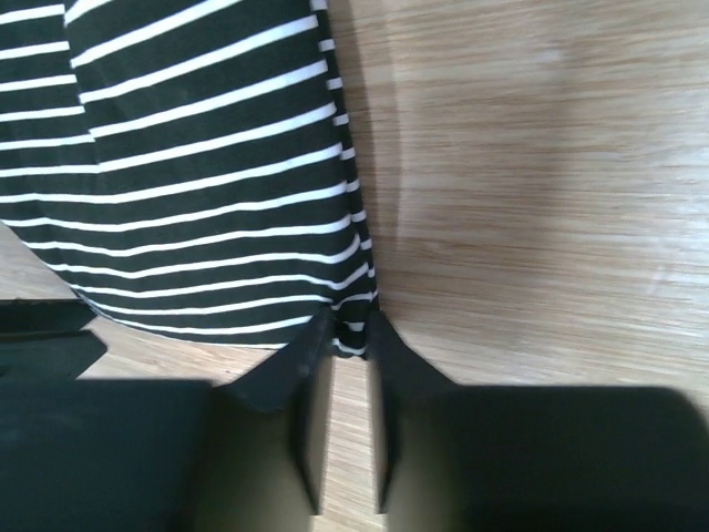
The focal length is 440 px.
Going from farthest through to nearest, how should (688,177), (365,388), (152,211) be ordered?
(365,388) > (152,211) > (688,177)

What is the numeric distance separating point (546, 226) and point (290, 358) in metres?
0.074

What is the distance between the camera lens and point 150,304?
180 mm

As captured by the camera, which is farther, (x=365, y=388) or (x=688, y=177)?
(x=365, y=388)

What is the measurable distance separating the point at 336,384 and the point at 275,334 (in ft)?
0.122

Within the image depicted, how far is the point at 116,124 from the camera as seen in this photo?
136mm

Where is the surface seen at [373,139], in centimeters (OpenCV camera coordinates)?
(0.5, -3.6, 12.5)

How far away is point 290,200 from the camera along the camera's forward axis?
0.125 metres

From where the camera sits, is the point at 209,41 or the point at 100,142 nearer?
the point at 209,41

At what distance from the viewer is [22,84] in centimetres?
15.2

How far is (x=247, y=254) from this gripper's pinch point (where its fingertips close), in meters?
0.040

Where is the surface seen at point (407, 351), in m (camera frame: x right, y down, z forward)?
(0.012, 0.020, 0.101)

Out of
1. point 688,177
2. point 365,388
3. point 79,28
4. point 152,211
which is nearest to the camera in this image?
point 688,177

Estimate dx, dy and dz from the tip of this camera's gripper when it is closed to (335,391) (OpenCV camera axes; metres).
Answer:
(-0.006, 0.035, 0.034)

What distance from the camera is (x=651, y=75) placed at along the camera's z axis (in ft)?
0.296

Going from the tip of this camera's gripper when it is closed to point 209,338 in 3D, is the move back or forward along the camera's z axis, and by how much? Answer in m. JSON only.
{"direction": "forward", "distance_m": 0.029}

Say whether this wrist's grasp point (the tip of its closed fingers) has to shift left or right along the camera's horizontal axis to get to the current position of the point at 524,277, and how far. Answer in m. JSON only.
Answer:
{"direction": "right", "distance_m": 0.051}

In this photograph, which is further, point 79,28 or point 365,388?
point 365,388

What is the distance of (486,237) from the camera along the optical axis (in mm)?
123

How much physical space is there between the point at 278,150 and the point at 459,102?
49mm

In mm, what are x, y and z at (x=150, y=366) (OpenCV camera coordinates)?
(-117, 57, 245)

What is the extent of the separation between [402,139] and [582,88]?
0.148 feet

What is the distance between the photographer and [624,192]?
4.02 inches

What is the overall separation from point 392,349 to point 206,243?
8.1cm

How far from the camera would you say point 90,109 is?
139mm

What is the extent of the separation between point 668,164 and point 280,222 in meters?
0.099

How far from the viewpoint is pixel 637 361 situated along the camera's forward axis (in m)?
0.119
